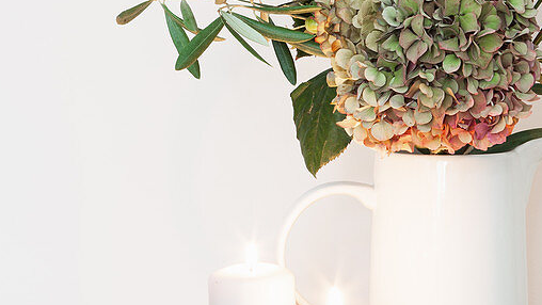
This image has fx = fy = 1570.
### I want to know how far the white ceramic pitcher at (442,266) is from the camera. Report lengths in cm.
~126 centimetres

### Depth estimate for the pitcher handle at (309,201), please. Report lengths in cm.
~131 centimetres

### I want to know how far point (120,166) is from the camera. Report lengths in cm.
~151 centimetres

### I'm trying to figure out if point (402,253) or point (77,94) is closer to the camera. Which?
Point (402,253)

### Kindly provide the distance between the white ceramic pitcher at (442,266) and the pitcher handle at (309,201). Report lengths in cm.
~12 centimetres

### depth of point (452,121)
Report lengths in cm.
~120 centimetres

